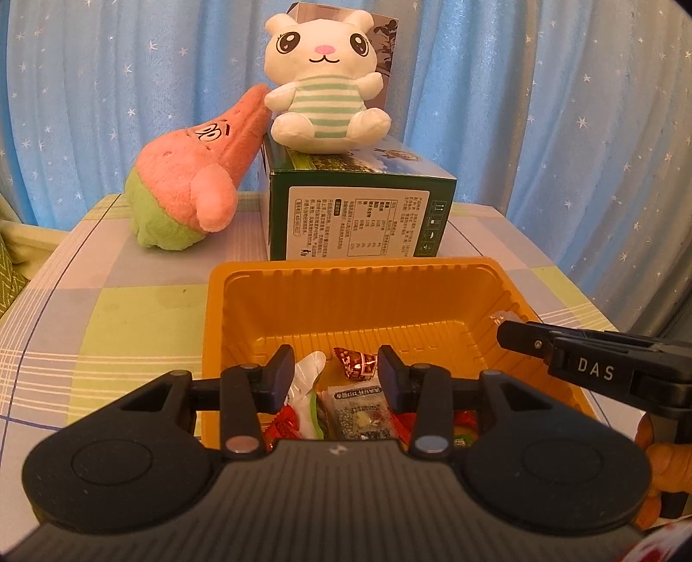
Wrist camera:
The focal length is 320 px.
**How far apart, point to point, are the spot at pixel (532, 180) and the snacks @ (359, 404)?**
0.728 m.

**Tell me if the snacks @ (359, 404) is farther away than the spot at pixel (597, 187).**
No.

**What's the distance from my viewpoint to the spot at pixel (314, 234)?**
0.330 m.

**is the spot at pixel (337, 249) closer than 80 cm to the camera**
Yes.

